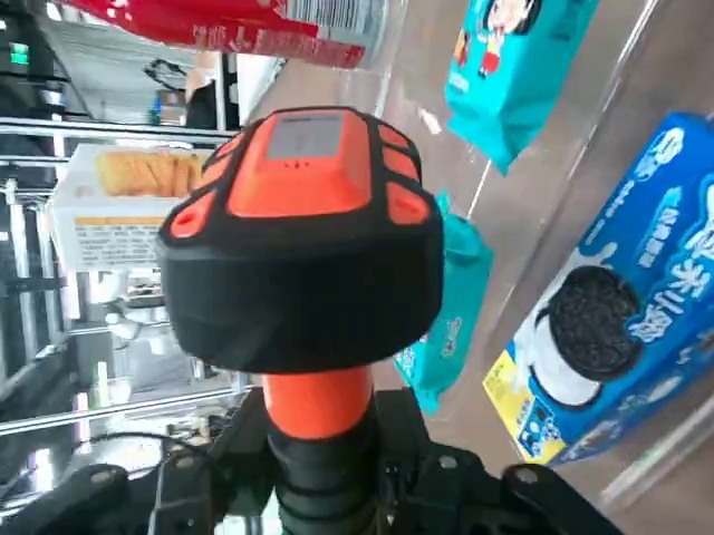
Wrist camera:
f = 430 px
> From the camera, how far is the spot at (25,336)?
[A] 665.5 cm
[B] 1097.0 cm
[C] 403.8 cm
C
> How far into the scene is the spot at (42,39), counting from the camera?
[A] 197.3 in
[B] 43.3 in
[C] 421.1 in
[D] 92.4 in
A
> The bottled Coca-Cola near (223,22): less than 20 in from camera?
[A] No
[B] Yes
B
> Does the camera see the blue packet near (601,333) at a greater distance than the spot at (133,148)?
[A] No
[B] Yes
A
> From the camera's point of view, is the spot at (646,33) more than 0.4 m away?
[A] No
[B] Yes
A
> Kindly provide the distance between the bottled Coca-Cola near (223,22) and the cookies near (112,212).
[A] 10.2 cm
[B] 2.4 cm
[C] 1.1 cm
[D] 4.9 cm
A
